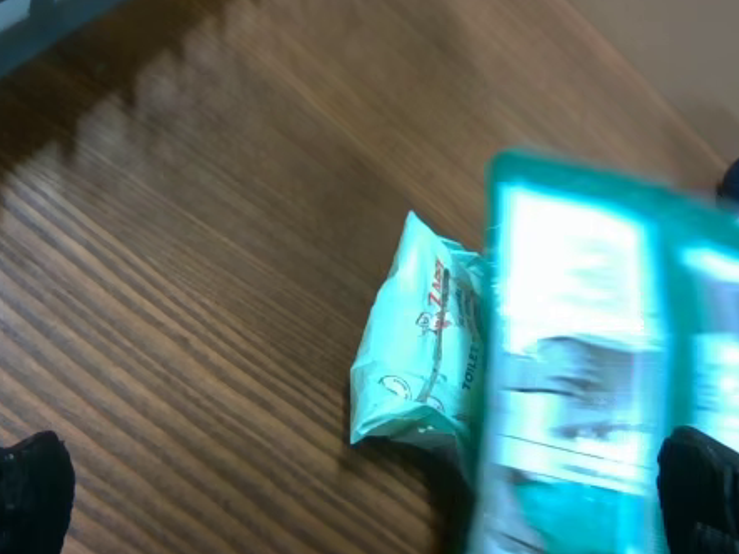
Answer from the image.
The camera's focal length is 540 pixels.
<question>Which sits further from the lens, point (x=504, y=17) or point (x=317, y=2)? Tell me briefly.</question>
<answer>Point (x=504, y=17) is further away.</answer>
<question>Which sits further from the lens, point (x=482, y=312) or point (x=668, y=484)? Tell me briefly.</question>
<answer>Point (x=482, y=312) is further away.</answer>
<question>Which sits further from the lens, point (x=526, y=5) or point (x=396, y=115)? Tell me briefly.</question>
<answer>Point (x=526, y=5) is further away.</answer>
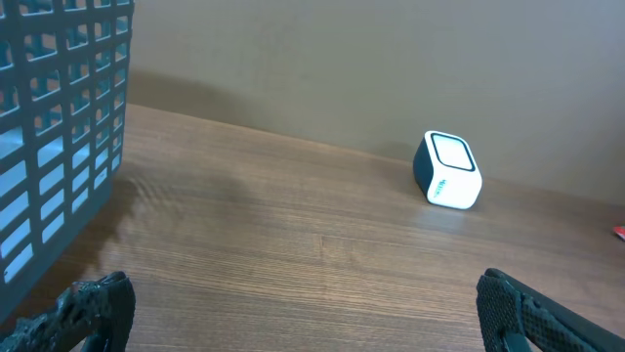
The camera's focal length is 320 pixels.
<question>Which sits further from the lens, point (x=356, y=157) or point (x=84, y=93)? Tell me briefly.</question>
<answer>Point (x=356, y=157) is further away.</answer>
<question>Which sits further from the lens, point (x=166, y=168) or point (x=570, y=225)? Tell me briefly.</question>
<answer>Point (x=570, y=225) is further away.</answer>
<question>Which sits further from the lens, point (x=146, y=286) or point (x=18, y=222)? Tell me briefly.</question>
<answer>Point (x=18, y=222) is further away.</answer>
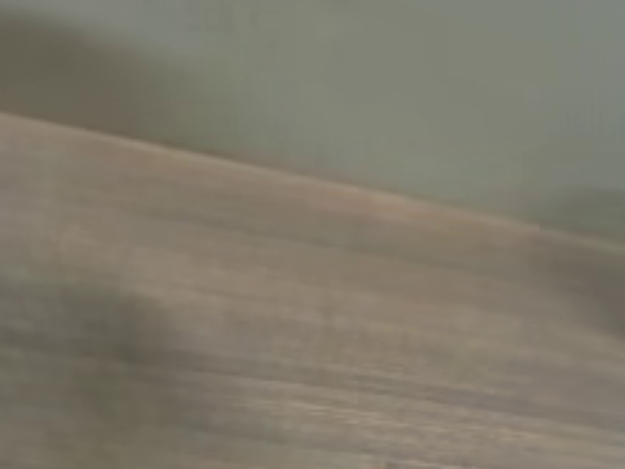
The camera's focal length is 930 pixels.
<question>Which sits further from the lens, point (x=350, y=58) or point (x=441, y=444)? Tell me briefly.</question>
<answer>Point (x=350, y=58) is further away.</answer>
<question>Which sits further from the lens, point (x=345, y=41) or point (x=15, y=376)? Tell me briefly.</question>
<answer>Point (x=345, y=41) is further away.</answer>
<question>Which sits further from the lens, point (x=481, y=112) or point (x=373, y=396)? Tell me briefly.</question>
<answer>Point (x=481, y=112) is further away.</answer>
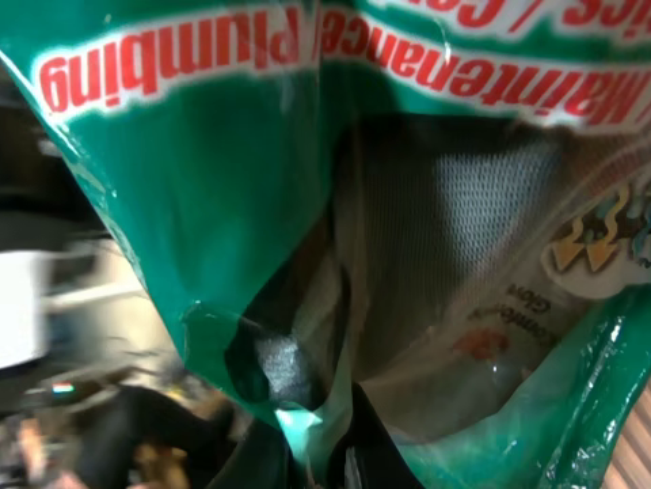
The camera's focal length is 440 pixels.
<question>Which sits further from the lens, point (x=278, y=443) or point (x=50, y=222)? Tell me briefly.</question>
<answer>Point (x=50, y=222) is further away.</answer>
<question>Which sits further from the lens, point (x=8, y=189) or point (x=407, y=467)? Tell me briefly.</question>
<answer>Point (x=8, y=189) is further away.</answer>
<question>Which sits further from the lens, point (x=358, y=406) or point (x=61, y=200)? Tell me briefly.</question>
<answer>Point (x=61, y=200) is further away.</answer>
